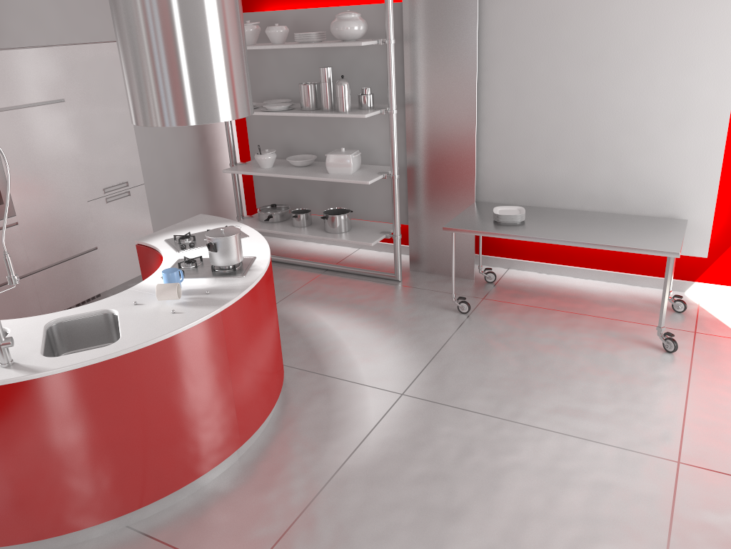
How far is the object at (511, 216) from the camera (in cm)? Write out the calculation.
Edge pixels: (494, 217), (524, 217)
True size ~ 22.2 cm
Size in the image = 524 - 494 = 30 px
Focal length ~ 630 px
Depth = focal length * true size / size in the image = 630 * 22.2 / 30 = 466.2 cm
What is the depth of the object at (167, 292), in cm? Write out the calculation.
Edge pixels: (156, 292), (181, 291)
True size ~ 12.3 cm
Size in the image = sqrt((181 - 156)**2 + (292 - 291)**2) = 25 px
Depth = focal length * true size / size in the image = 630 * 12.3 / 25 = 310.0 cm
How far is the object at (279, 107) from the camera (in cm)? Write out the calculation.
Edge pixels: (262, 106), (292, 105)
True size ~ 25.1 cm
Size in the image = sqrt((292 - 262)**2 + (106 - 105)**2) = 30 px
Depth = focal length * true size / size in the image = 630 * 25.1 / 30 = 527.1 cm
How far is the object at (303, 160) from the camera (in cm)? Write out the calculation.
Edge pixels: (286, 160), (315, 160)
True size ~ 26.1 cm
Size in the image = 315 - 286 = 29 px
Depth = focal length * true size / size in the image = 630 * 26.1 / 29 = 567.0 cm
